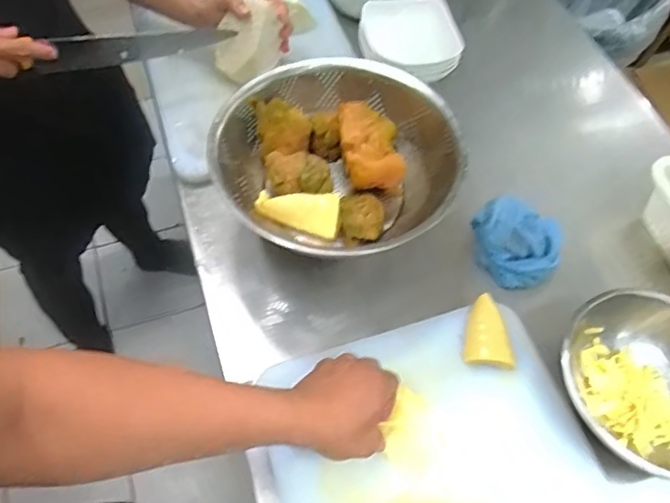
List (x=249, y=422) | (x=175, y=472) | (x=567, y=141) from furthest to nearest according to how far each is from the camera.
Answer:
(x=567, y=141)
(x=175, y=472)
(x=249, y=422)

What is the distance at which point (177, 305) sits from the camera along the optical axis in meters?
1.618

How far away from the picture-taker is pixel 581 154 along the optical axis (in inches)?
94.33

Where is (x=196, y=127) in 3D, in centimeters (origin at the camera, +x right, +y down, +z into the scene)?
(-21.5, -19.3, 82.7)

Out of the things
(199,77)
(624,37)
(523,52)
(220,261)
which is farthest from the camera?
(523,52)

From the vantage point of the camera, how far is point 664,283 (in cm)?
79.4

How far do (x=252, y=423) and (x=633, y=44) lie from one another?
5.241 ft

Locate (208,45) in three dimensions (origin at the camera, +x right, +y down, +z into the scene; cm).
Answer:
(-19.2, -31.4, 80.9)

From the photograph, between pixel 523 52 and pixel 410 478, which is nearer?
pixel 410 478

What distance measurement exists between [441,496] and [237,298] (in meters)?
0.338

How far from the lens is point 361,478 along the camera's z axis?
22.75 inches

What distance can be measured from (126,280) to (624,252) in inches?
52.76

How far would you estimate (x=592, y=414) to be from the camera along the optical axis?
25.85 inches

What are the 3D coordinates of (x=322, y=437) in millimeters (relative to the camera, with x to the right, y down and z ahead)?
(-12, 170, 491)

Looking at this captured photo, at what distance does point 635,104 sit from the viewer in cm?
230.4

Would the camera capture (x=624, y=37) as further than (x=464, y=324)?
Yes

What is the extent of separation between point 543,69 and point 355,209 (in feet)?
5.629

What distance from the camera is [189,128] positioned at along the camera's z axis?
0.821 metres

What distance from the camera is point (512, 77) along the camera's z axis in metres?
2.047

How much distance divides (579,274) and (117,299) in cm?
130.0

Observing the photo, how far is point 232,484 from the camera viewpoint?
140.2 centimetres

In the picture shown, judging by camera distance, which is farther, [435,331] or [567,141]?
[567,141]

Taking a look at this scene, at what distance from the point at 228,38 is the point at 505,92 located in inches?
61.79
